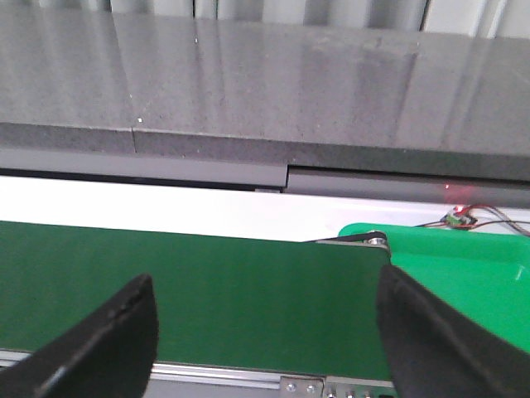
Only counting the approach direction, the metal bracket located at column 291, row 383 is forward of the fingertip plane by 5.8 in.
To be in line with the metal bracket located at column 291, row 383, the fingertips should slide 0.7 in right.
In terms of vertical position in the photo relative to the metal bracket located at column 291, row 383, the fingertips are further up.
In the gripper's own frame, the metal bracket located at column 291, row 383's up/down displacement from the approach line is 7.2 in down.
